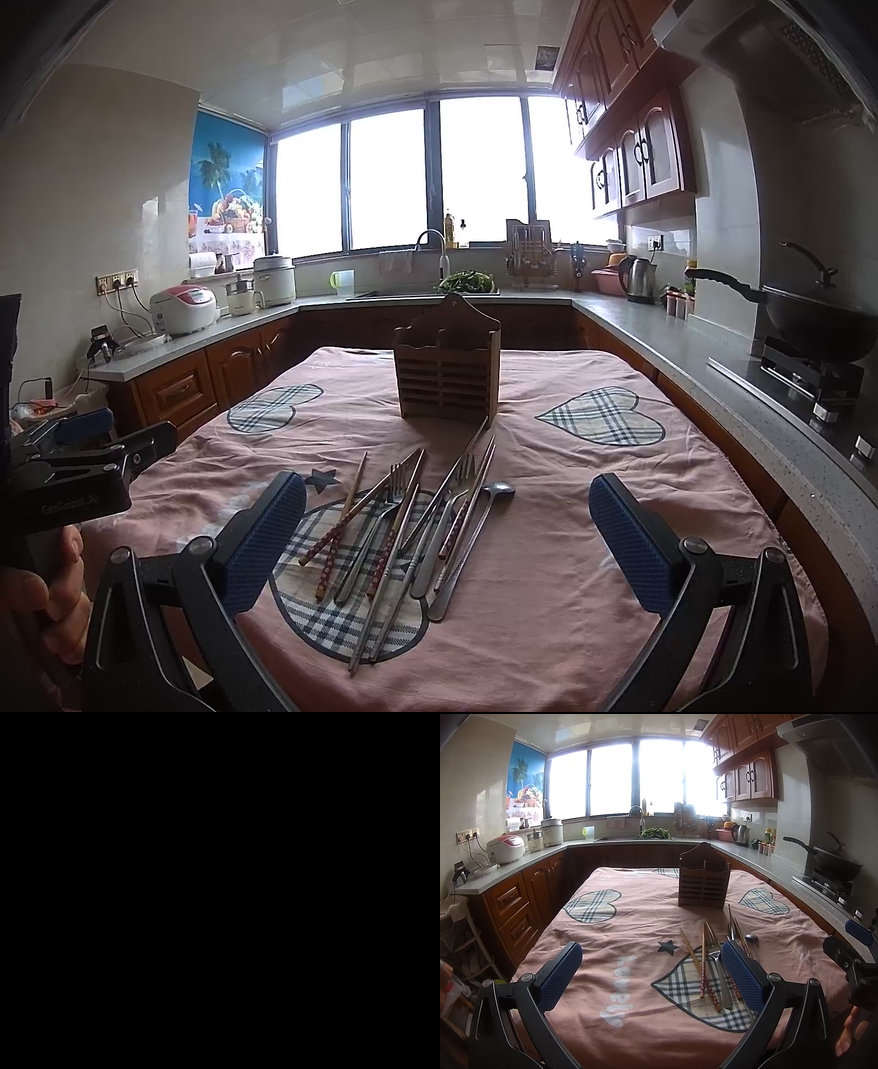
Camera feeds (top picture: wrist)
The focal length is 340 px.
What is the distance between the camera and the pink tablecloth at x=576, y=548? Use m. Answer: It's about 0.251 m away.
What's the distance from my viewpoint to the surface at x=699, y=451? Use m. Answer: About 0.351 m from the camera.
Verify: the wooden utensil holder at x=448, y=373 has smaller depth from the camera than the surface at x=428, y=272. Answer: Yes
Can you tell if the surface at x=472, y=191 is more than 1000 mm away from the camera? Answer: Yes
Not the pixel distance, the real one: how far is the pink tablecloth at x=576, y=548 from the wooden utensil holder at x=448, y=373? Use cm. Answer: About 29.4 cm.
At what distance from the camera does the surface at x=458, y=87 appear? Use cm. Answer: About 172.9 cm from the camera.
